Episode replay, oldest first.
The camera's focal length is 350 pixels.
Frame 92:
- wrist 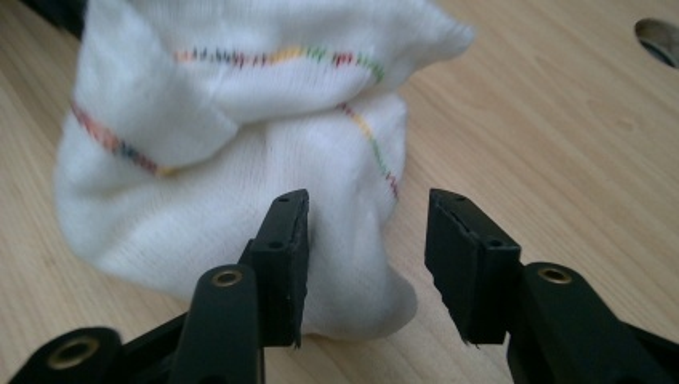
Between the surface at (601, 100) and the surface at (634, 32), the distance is 3.4 in.
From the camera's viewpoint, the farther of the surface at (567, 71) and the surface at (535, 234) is the surface at (567, 71).
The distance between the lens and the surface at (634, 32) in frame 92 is 9.4 in.
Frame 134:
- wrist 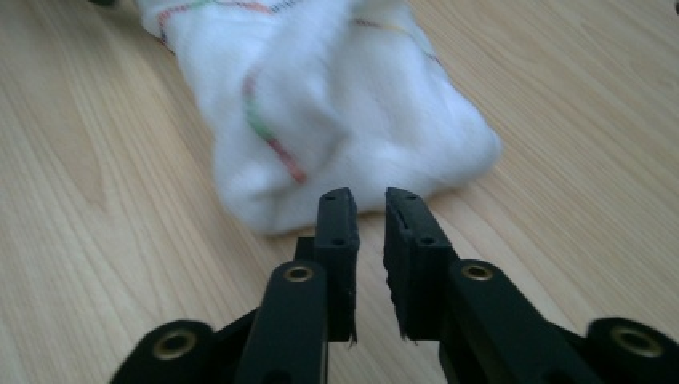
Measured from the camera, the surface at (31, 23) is 6.6 in away.
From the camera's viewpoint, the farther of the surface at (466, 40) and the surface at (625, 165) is the surface at (466, 40).
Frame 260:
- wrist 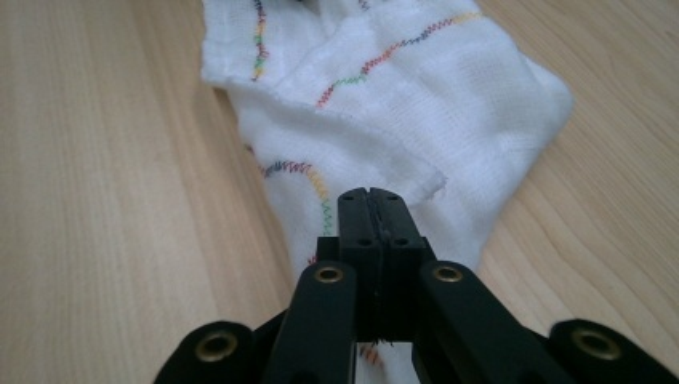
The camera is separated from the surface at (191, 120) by 6.7 in.
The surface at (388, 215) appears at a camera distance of 3.6 in.
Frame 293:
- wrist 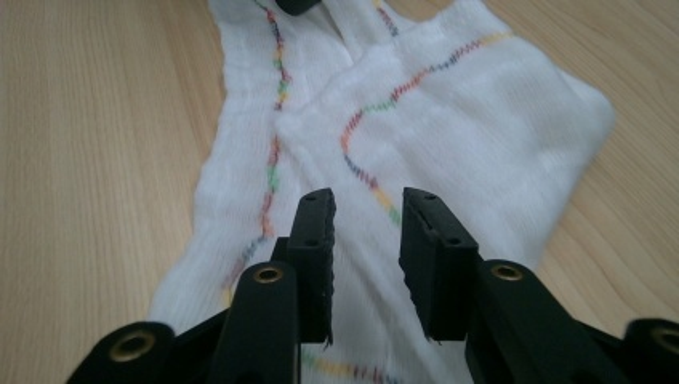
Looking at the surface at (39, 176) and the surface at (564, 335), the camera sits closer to the surface at (564, 335).
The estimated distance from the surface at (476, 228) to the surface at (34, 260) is 6.8 in.
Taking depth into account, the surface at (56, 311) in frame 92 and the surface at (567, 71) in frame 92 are 10.8 in apart.
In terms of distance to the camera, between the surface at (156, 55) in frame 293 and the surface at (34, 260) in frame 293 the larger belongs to the surface at (156, 55) in frame 293.
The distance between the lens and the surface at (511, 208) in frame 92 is 6.3 in.
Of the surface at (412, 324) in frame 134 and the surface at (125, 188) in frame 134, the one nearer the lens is the surface at (412, 324) in frame 134.
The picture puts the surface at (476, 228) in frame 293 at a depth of 5.5 in.
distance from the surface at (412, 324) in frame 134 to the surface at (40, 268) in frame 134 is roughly 5.1 in
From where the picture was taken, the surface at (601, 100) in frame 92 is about 7.9 in away.
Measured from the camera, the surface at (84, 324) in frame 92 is 4.5 in away.
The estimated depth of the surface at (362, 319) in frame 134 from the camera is 5.1 in.
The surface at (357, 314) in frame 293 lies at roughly 4.7 in from the camera.
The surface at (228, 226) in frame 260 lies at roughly 5.8 in from the camera.
